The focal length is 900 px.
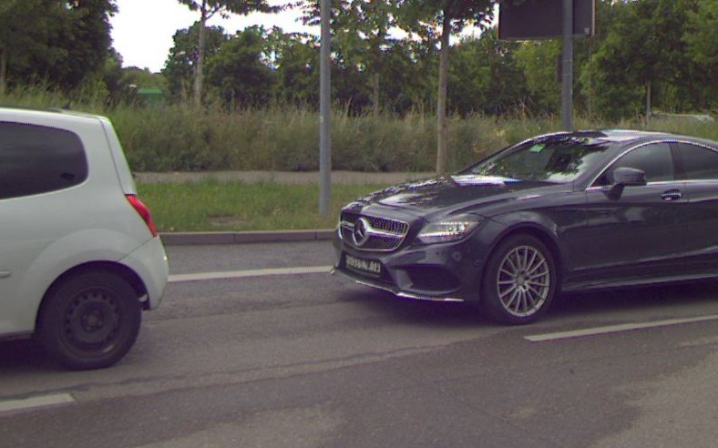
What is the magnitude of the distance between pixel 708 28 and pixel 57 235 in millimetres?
25410

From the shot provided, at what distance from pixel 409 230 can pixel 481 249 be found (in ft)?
1.82

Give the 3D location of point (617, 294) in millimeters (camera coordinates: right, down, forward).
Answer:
(2158, 552, 7677)

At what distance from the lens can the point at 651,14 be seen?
102 feet

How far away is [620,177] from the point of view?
23.6ft

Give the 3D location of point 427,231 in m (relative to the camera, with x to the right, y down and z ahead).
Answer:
(0.51, 0.05, 6.77)

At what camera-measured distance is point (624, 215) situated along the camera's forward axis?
7.16 metres

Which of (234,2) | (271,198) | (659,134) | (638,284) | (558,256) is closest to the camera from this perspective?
(558,256)

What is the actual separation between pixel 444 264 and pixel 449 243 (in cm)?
15

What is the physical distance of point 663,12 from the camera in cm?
3363

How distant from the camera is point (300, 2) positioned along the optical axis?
23.8m

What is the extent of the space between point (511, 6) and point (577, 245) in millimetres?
8072

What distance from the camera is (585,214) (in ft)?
22.6

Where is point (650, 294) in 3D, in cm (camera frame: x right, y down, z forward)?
(243, 55, 767)

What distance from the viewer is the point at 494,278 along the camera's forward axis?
21.9 ft

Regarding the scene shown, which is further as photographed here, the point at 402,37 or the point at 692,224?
the point at 402,37

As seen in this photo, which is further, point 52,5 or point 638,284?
point 52,5

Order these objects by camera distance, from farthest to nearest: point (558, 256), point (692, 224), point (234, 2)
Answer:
point (234, 2)
point (692, 224)
point (558, 256)

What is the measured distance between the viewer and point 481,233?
6.50 meters

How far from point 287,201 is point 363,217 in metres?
5.27

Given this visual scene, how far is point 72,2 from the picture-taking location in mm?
22607

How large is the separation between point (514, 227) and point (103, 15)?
19277mm

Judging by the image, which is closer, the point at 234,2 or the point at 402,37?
the point at 234,2
